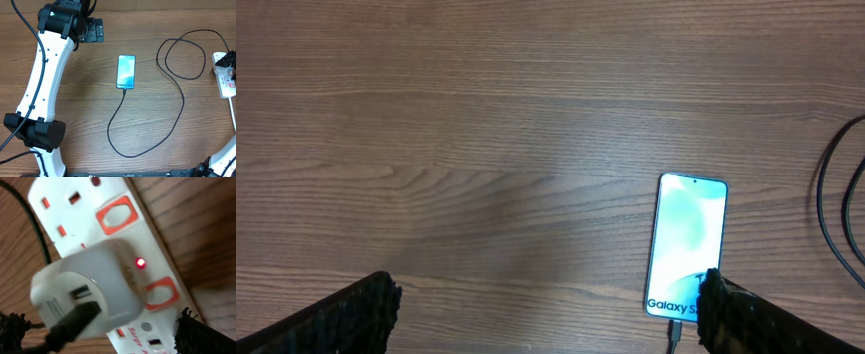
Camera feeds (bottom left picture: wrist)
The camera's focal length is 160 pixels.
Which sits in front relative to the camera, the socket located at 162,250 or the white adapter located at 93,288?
The white adapter
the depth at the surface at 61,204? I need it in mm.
Approximately 101 mm
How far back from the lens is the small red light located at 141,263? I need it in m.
Approximately 0.098 m
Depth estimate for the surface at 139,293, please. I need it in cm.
Approximately 7.9 cm
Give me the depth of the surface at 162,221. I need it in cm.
Approximately 10.9 cm
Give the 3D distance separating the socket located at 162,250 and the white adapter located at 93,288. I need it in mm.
Approximately 51 mm
